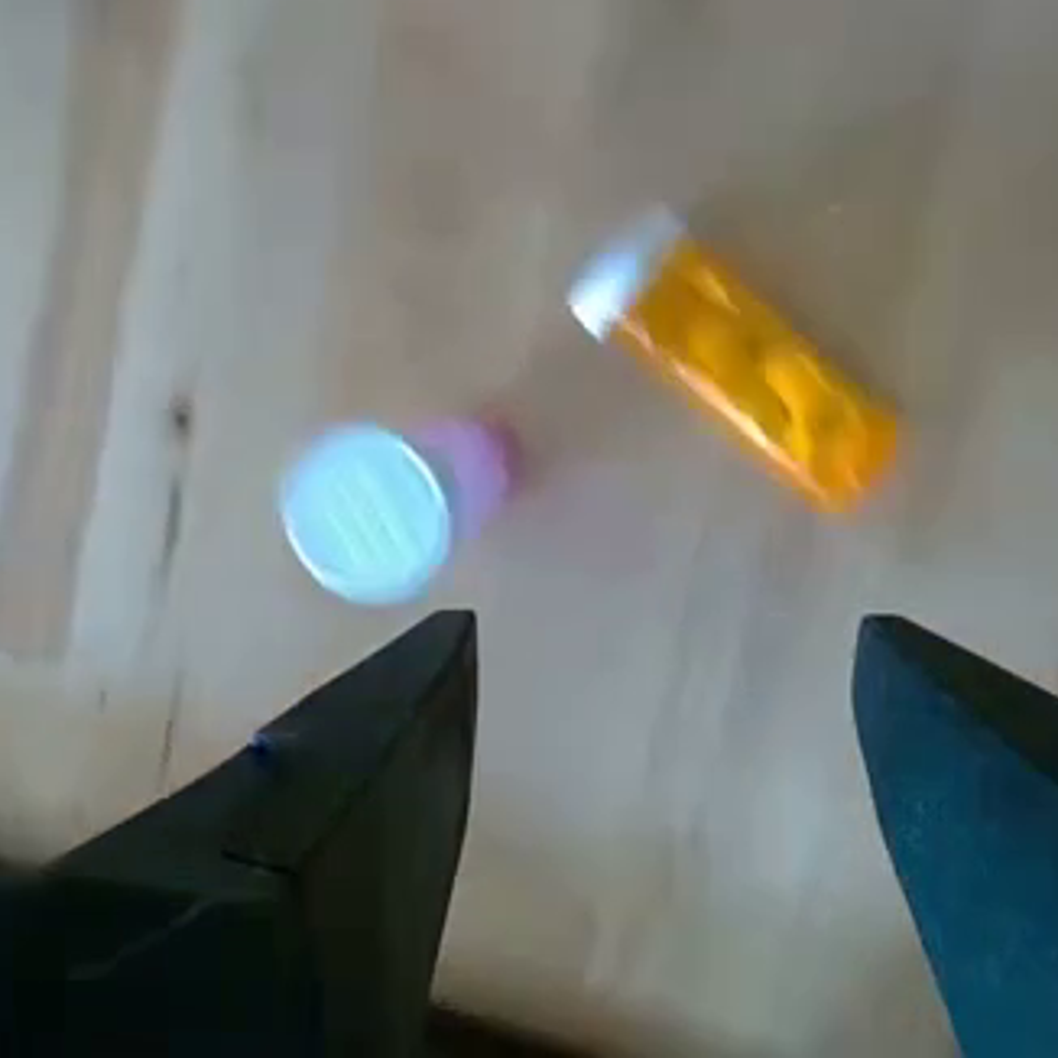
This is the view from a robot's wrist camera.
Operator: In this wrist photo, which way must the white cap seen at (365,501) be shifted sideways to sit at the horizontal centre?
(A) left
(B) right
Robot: (B)
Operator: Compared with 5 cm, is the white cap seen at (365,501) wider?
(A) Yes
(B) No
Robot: (B)
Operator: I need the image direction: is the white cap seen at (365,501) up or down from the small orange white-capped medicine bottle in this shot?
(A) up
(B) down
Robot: (B)
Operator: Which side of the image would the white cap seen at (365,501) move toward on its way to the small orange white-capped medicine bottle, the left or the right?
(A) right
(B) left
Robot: (A)
